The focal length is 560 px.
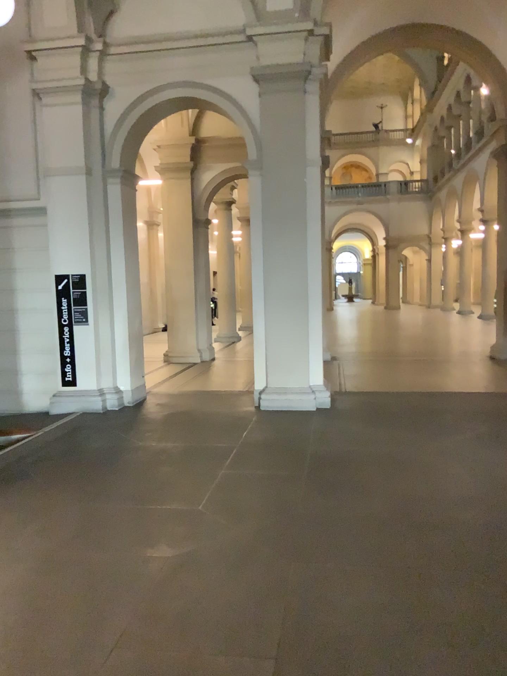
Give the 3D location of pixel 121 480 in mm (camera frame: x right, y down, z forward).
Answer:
(-1071, 1227, 4566)

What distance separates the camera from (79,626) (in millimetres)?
2609

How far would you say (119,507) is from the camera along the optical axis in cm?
402

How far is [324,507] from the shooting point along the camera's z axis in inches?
154

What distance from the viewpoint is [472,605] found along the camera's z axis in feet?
8.91

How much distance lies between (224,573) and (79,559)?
87 cm

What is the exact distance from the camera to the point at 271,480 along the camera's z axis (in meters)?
4.48

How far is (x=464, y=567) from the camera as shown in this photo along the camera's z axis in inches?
120

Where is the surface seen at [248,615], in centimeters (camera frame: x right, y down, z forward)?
(-2, 136, 266)

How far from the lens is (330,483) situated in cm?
438

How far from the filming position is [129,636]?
2.53 meters

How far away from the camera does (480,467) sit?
15.1ft

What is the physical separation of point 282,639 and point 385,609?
0.54 metres

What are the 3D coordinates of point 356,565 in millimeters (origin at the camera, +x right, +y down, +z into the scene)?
(578, 1303, 3102)
